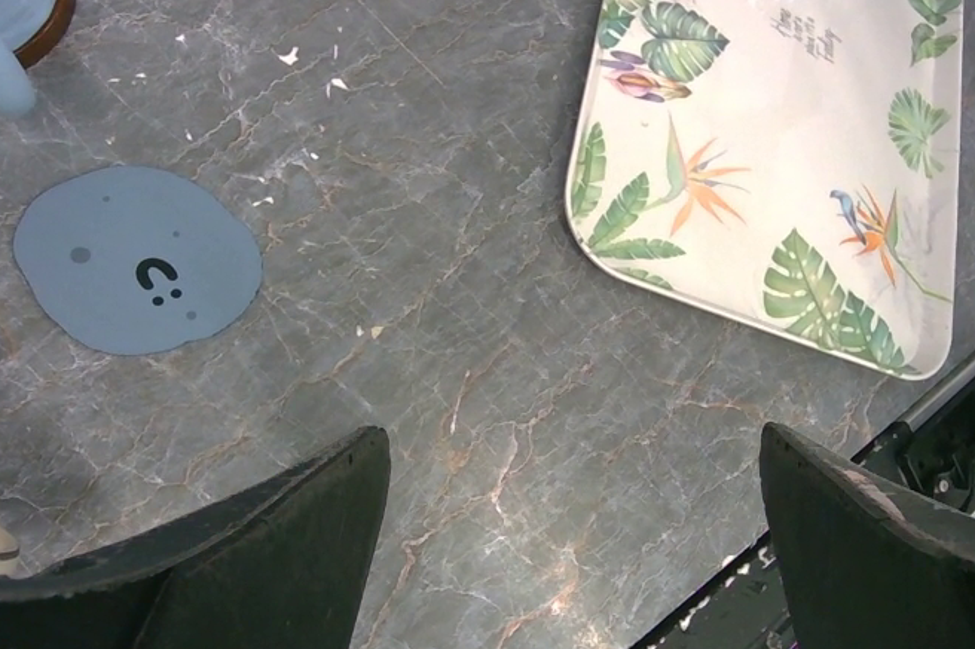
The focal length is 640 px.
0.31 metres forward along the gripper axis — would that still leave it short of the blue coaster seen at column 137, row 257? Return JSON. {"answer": false}
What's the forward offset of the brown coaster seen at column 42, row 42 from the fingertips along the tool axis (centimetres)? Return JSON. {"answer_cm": 19.2}
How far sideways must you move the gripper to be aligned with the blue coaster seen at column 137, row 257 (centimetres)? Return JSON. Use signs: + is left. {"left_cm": 18.7}
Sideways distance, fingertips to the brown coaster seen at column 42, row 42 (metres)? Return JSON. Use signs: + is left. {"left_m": 0.221}
